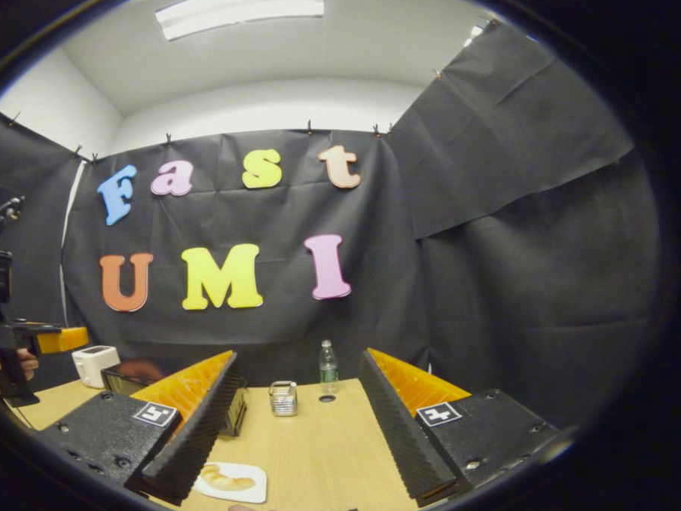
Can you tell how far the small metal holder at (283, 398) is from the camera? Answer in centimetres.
roughly 58.1 centimetres
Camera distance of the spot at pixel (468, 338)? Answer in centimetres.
roughly 78.1 centimetres
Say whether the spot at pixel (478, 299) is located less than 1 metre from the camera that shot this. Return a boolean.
true
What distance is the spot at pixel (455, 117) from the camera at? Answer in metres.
roughly 0.751 metres
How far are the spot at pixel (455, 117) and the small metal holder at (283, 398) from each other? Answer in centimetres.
roughly 128.7 centimetres
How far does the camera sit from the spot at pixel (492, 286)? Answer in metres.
roughly 0.695 metres
